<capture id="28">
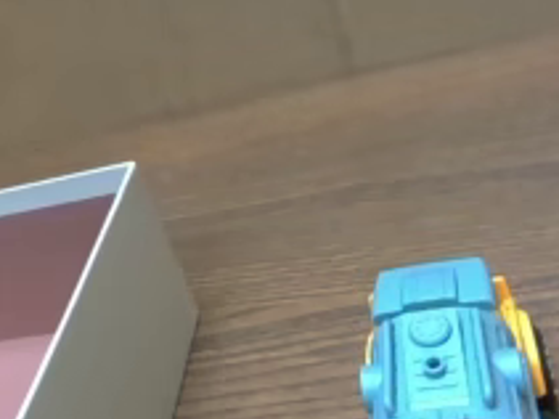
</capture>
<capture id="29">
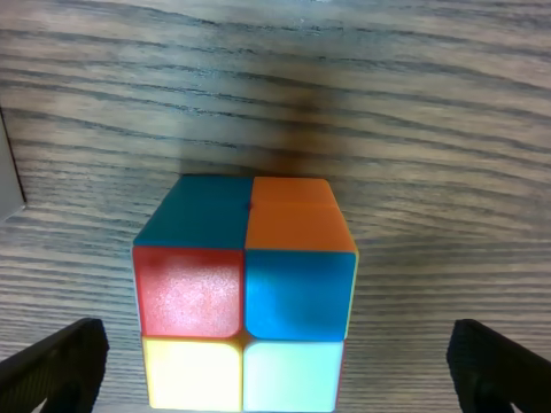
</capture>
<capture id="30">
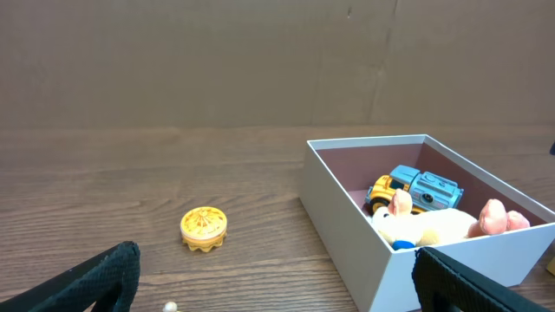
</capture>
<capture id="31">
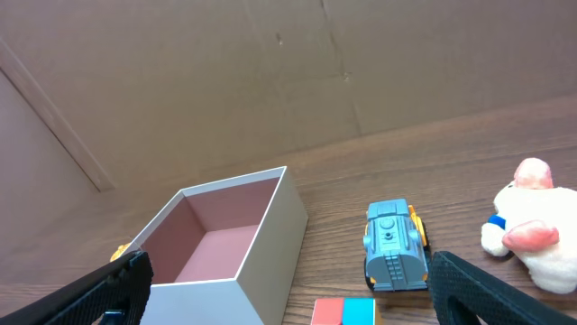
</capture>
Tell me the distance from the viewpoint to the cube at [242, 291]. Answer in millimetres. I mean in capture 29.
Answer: 83 millimeters
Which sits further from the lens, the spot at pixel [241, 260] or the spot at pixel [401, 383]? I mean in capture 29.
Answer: the spot at pixel [401, 383]
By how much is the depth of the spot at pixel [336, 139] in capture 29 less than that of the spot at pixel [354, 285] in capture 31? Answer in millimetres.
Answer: 184 millimeters
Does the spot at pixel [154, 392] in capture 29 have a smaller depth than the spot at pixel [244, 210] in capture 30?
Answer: yes
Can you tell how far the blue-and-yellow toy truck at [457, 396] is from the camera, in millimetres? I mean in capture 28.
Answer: 260 millimeters
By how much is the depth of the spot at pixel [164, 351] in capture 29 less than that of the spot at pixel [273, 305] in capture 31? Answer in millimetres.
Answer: 201 millimeters
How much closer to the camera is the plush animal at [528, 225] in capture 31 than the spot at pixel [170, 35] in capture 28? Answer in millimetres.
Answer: 410 millimeters
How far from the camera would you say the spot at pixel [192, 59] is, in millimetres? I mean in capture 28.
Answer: 640 millimeters
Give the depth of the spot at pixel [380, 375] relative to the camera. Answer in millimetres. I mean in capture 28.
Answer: 279 millimeters
